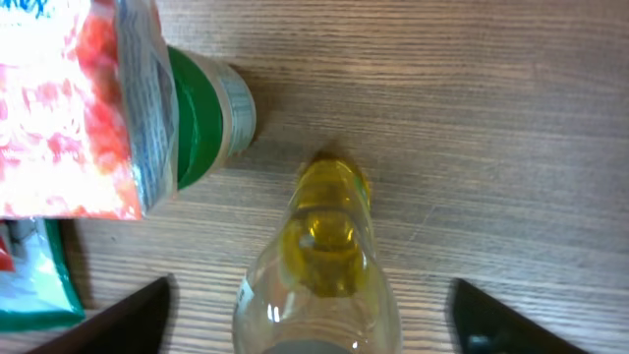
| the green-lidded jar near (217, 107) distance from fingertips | 8 cm. |
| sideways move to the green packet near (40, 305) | Left by 21 cm. |
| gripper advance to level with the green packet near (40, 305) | 11 cm. |
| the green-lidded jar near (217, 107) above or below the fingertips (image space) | Above. |
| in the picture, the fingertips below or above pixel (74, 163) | Below. |
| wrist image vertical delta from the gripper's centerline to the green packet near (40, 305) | Down by 12 cm. |
